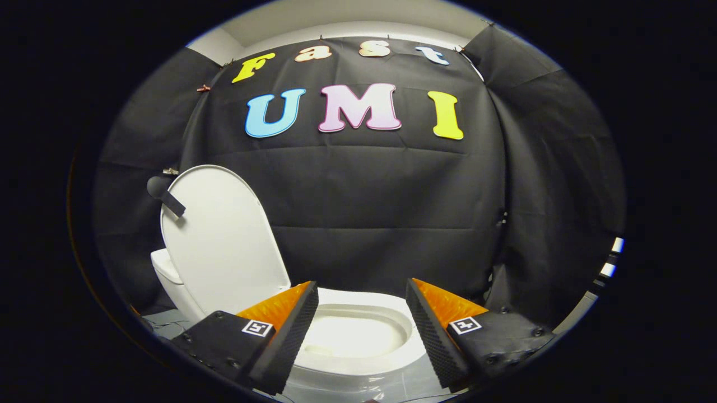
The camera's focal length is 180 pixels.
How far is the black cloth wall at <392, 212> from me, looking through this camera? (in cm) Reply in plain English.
The distance between the lens and the black cloth wall at <392, 212> is 75.6cm.
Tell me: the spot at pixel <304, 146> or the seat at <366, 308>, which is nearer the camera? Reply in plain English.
Out of the spot at pixel <304, 146> and the seat at <366, 308>, closest to the camera is the seat at <366, 308>.
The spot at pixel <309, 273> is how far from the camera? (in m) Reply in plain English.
The range from the camera to the spot at pixel <309, 273> is 0.761m.
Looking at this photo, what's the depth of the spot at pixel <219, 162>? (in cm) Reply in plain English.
From where the picture was taken, the spot at pixel <219, 162> is about 70.1cm away.
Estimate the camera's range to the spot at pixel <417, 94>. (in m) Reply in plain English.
From where the picture was taken, the spot at pixel <417, 94> is about 0.709m away.
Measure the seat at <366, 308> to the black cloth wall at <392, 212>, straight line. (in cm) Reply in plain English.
The real-world distance between the seat at <366, 308> and the black cloth wall at <392, 212> is approximately 44.5cm.
